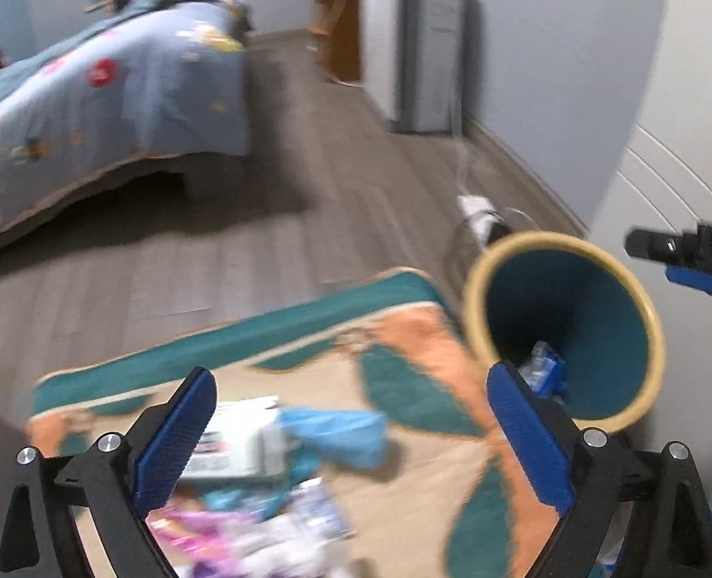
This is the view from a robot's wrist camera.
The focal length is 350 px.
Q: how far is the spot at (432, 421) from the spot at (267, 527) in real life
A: Just about 0.166 m.
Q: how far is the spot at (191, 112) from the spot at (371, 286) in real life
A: Just about 0.607 m.
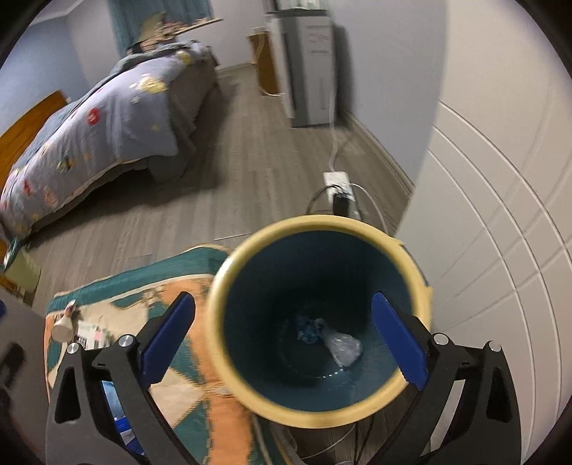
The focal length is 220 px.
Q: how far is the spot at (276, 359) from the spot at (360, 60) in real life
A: Just about 1.001 m.
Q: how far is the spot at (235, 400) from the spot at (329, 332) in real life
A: Just about 0.260 m.
